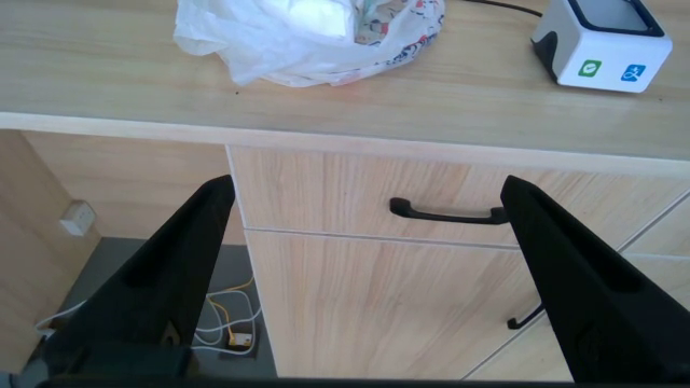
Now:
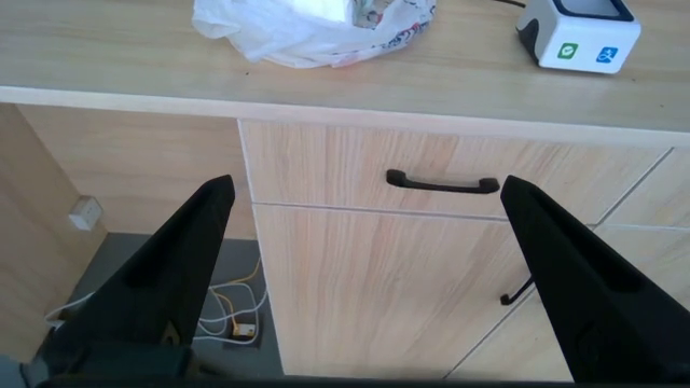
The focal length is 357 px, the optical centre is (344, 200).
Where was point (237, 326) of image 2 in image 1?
[233, 335]
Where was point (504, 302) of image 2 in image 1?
[511, 326]
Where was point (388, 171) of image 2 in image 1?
[392, 200]
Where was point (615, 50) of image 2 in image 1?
[642, 67]
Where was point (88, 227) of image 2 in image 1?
[81, 233]
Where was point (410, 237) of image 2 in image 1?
[413, 264]
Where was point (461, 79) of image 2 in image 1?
[473, 99]
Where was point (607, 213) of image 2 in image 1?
[629, 242]
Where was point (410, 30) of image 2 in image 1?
[416, 44]
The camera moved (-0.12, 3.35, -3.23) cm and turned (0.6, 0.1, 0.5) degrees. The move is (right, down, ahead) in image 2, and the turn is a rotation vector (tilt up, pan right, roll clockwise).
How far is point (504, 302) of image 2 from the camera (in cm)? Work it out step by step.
Same point in image 1: (511, 326)
Lens distortion: small
With the camera's turn undone = (511, 326) rotated by (-0.6, -0.1, -0.5) degrees = (512, 329)
Shift in y = 329 − 302 = 27 px
Pixels from centre = 329 − 200 = 129 px
Depth = (focal length × move down − pixels from centre × move ahead) ÷ shift = (357 × 3.35 − 129 × (-3.23)) ÷ 27 = (1195.95 − (-416.67)) ÷ 27 = 1612.62 ÷ 27 = 59.7 cm
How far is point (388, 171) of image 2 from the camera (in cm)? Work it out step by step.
Same point in image 1: (392, 200)
Lens distortion: small
With the camera's turn undone = (392, 200) rotated by (-0.6, -0.1, -0.5) degrees = (391, 203)
Shift in y = 203 − 171 = 32 px
Pixels from centre = 203 − 200 = 3 px
Depth = (focal length × move down − pixels from centre × move ahead) ÷ shift = (357 × 3.35 − 3 × (-3.23)) ÷ 32 = (1195.95 − (-9.69)) ÷ 32 = 1205.64 ÷ 32 = 37.7 cm
